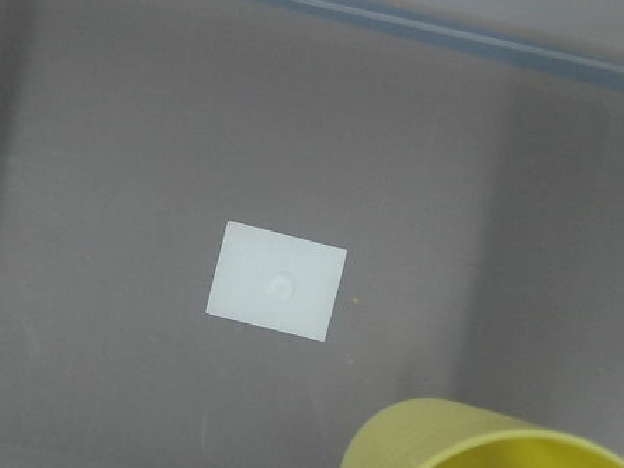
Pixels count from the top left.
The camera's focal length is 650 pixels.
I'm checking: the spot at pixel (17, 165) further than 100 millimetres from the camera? Yep
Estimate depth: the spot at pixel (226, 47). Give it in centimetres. 23.6
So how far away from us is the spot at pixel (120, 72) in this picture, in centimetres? 23.4
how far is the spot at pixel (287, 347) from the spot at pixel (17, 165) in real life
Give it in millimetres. 118
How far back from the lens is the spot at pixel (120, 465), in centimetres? 23.9
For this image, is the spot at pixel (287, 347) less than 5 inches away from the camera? Nope
